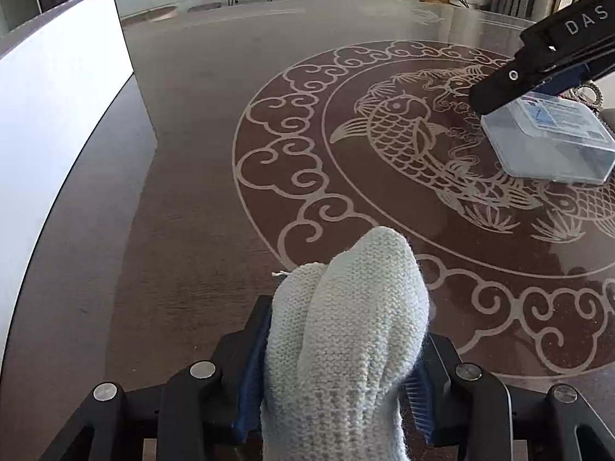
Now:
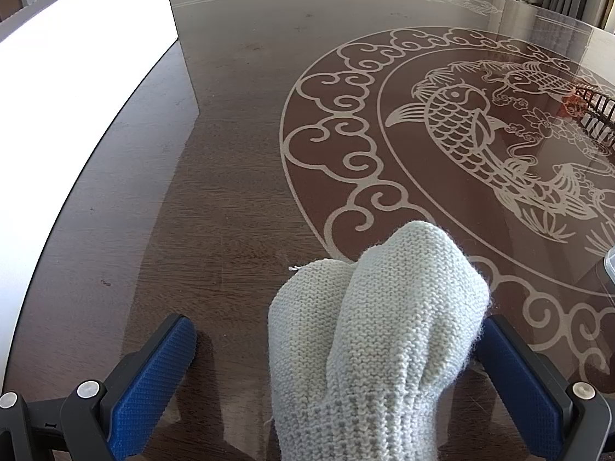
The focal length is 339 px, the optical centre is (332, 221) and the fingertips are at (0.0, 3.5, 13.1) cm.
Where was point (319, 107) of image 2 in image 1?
[267, 130]
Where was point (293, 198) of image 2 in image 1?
[247, 217]
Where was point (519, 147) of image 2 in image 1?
[461, 148]
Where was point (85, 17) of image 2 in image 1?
[47, 60]
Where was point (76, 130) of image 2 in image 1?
[45, 168]
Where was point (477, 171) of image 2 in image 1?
[419, 176]
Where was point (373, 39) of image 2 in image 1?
[317, 60]
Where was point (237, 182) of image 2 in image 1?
[197, 206]
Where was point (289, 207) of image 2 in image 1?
[245, 225]
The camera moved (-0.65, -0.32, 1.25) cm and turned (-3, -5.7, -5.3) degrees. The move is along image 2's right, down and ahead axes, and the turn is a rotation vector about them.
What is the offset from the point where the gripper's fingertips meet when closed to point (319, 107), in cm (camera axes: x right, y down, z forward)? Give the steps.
Same point in image 1: (267, 130)
Lens distortion: small
Without the rotation = (267, 130) rotated by (3, 5.7, 5.3) degrees = (310, 108)
Disparity in x = 310 - 319 = -9 px, too small to triangulate
Depth: about 19.4 cm
Right of the camera: about -0.8 cm
Down from the camera: about -6.8 cm
Offset = (right, down, depth) - fingertips = (-0.8, -6.8, 19.4) - (0.0, 3.5, 13.1) = (-0.8, -10.3, 6.3) cm
Between the fingers? no
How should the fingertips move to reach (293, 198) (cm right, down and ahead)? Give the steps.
Same point in image 1: (247, 217)
Lens distortion: small
Without the rotation = (247, 217) rotated by (3, 5.7, 5.3) degrees = (283, 193)
Disparity in x = 283 - 293 = -10 px
Pixels from centre = 283 - 332 = -49 px
Depth = (focal length * move right - pixels from centre * move ahead) / disparity = (339 * (-0.65) - (-49) * 1.25) / (-10) = (-220.35 - (-61.25)) / (-10) = -159.1 / (-10) = 15.9 cm
Right of the camera = (x - centre x) * depth / focal length = (293 - 332) * 15.9 / 339 = -1.8 cm
Down from the camera = (y - centre y) * depth / focal length = (198 - 221) * 15.9 / 339 = -1.1 cm
Offset = (right, down, depth) - fingertips = (-1.8, -1.1, 15.9) - (0.0, 3.5, 13.1) = (-1.8, -4.6, 2.8) cm
Between the fingers? no
